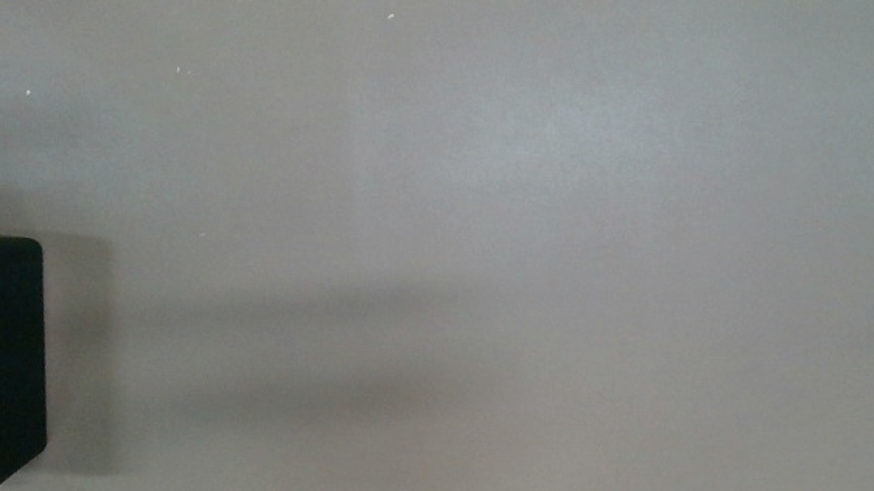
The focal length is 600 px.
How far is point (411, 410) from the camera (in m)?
0.633
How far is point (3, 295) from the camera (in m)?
0.526
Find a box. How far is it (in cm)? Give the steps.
Location: (17, 351)
Opposite edges: (23, 236), (23, 466)
Size in pixels = 466 - 236 = 230 px
Physical size ≈ 22.3 cm
Depth = focal length · physical size / size in pixels = 600 · 22.3 / 230 = 58.2 cm
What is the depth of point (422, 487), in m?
0.648
